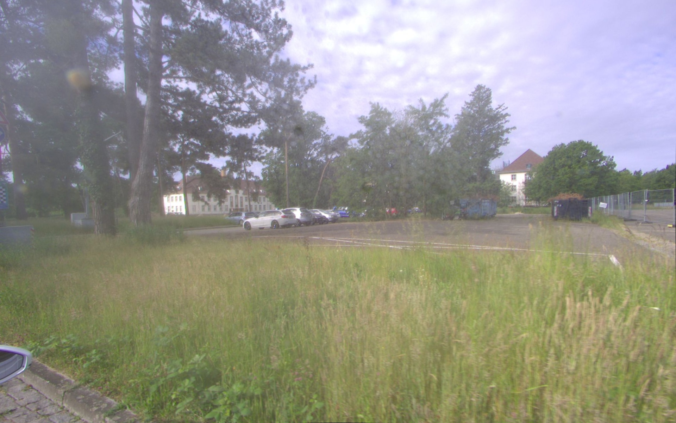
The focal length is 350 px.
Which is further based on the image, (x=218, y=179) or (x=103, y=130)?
(x=218, y=179)

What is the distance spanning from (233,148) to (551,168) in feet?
227

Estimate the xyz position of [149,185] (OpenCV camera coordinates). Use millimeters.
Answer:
(-7638, -1253, 13987)

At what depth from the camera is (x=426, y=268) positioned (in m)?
4.53

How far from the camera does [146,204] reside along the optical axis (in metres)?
13.9

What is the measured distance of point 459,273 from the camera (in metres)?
4.43

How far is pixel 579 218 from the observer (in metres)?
25.8

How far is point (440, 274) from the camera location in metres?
4.85

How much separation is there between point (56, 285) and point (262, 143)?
13611 millimetres

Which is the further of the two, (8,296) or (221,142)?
(221,142)

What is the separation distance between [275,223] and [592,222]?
22.5 meters

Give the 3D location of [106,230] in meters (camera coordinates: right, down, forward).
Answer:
(-9.10, 0.45, 13.59)

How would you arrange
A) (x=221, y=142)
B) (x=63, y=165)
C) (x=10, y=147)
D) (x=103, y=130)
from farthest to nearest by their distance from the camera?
(x=63, y=165), (x=10, y=147), (x=221, y=142), (x=103, y=130)

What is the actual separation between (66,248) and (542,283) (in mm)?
12058

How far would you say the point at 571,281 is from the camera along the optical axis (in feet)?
11.5

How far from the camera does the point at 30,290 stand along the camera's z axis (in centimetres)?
515

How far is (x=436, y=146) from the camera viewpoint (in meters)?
28.3

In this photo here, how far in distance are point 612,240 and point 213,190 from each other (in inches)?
1457

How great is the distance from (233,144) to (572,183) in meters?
69.2

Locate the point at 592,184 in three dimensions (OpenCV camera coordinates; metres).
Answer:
(56.43, -7.25, 76.89)

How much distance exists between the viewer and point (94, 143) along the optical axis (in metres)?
13.3

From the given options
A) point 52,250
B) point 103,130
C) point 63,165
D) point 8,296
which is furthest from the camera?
point 63,165

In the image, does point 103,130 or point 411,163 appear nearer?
point 103,130
